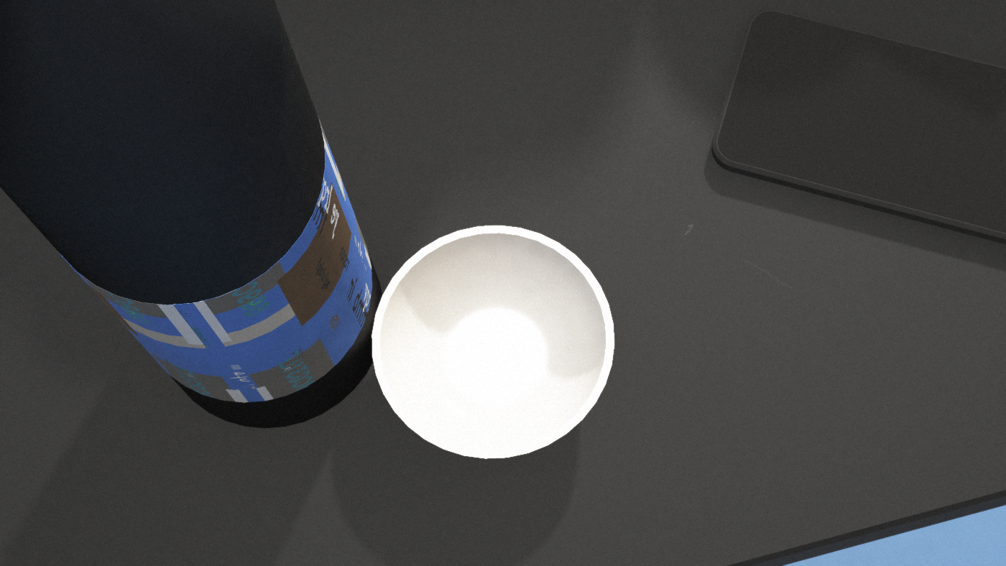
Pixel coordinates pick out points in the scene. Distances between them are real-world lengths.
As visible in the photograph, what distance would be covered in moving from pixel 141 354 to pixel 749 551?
24.4 centimetres

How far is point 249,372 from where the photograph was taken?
0.56m

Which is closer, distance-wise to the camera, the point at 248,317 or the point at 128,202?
the point at 128,202

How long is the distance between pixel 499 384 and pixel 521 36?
14.9 cm

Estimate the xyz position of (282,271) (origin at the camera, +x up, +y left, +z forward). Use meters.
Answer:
(0.004, 0.066, 0.499)

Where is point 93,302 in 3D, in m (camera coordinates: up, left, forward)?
(-0.007, 0.161, 0.655)

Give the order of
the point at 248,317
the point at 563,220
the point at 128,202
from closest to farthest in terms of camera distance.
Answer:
the point at 128,202
the point at 248,317
the point at 563,220

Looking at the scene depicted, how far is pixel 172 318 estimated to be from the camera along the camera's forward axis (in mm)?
502

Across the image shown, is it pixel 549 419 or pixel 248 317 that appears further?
pixel 549 419

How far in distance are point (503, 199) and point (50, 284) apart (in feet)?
0.60

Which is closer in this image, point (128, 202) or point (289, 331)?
point (128, 202)

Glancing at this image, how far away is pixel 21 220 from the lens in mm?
667

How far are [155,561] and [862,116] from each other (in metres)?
0.32

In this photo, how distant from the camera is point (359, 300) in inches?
23.15

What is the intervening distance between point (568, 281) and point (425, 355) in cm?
6.2

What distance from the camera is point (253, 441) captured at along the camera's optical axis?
2.080ft

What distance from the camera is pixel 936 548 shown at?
1401 mm

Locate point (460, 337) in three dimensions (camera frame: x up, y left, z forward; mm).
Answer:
(-21, 16, 639)

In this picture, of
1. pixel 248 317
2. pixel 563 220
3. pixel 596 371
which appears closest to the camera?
pixel 248 317

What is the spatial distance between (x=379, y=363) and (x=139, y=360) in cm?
10.1

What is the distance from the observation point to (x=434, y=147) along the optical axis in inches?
26.33

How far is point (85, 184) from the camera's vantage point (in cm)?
40.9

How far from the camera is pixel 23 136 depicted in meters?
0.40
